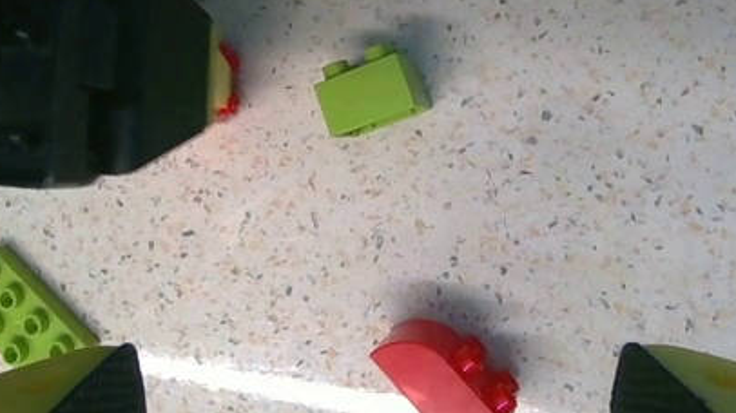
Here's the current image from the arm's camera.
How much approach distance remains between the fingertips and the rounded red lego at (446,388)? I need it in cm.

9.9 cm.

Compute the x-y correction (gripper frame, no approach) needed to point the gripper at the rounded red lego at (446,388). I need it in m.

0.024 m to the right / 0.108 m down.

